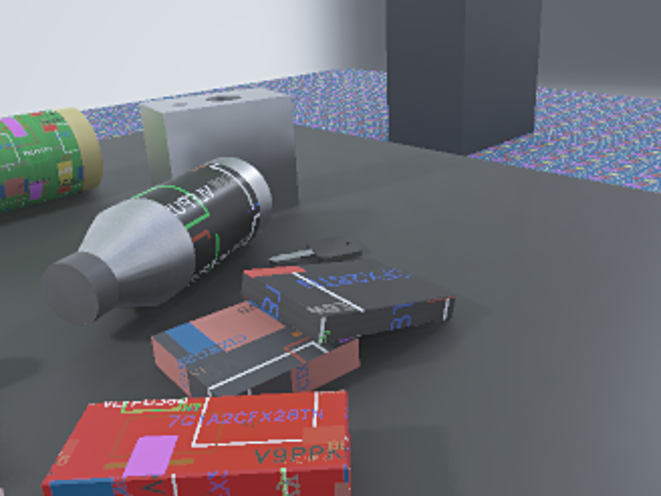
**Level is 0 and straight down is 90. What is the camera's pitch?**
Approximately 23°

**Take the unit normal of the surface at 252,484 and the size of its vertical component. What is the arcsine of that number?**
Approximately 0°

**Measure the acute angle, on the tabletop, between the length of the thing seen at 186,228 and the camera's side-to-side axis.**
Approximately 67°

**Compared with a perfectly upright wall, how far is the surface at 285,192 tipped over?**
Approximately 0°

